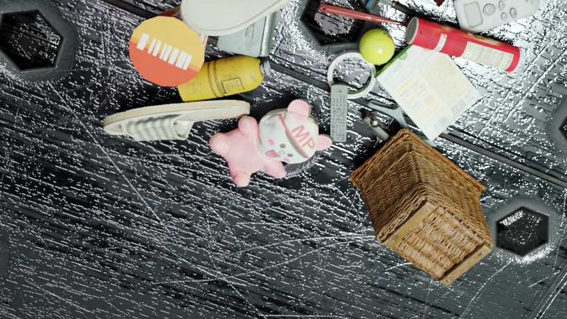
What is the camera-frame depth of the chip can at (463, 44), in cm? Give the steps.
Edge pixels: (406, 28), (519, 61)
True size across the line of sight ~ 21.5 cm
Apparent size = sqrt((519 - 406)**2 + (61 - 28)**2) = 118 px
Focal length ~ 640 px
Depth = focal length * true size / apparent size = 640 * 21.5 / 118 = 116.6 cm
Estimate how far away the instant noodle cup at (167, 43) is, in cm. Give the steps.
Edge pixels: (171, 9), (171, 87)
True size across the line of sight ~ 13.8 cm
Apparent size = 87 - 9 = 78 px
Depth = focal length * true size / apparent size = 640 * 13.8 / 78 = 113.2 cm
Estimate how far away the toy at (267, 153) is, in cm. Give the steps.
Edge pixels: (230, 176), (315, 122)
True size across the line of sight ~ 19.3 cm
Apparent size = sqrt((315 - 230)**2 + (176 - 122)**2) = 101 px
Depth = focal length * true size / apparent size = 640 * 19.3 / 101 = 122.3 cm
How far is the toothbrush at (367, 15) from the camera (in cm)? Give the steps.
Edge pixels: (318, 7), (406, 24)
True size across the line of sight ~ 16.5 cm
Apparent size = sqrt((406 - 318)**2 + (24 - 7)**2) = 90 px
Depth = focal length * true size / apparent size = 640 * 16.5 / 90 = 117.3 cm
